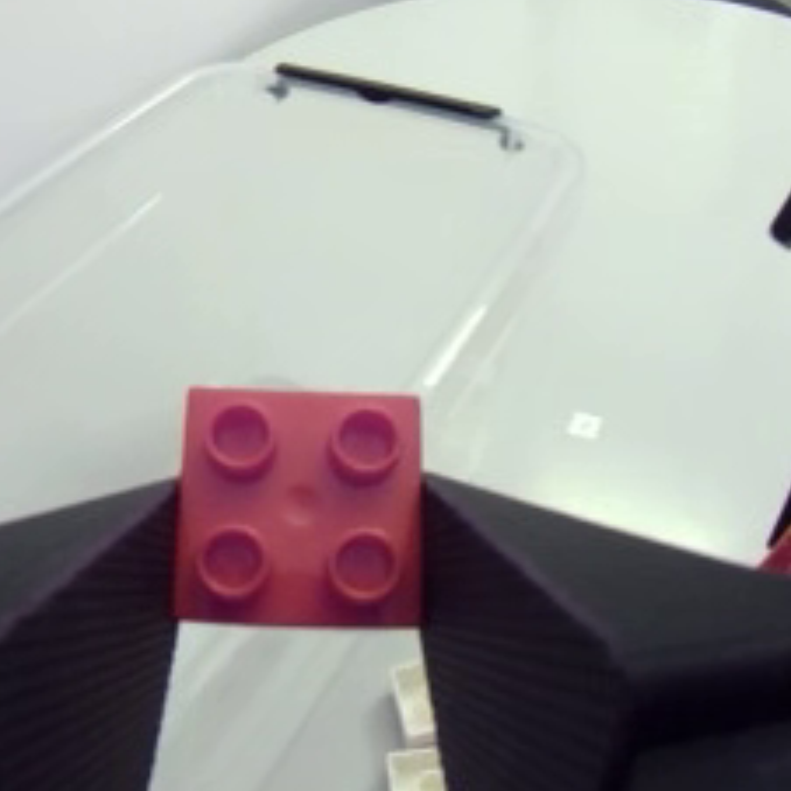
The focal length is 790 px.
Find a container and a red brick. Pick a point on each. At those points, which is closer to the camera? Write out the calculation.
Container: pixel (127, 271), depth ≈ 34.7 cm
Red brick: pixel (302, 502), depth ≈ 9.0 cm
Depths: 9.0 < 34.7
Closer: red brick
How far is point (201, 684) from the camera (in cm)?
14.4
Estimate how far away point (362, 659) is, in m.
0.316
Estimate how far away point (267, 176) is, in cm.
37.9
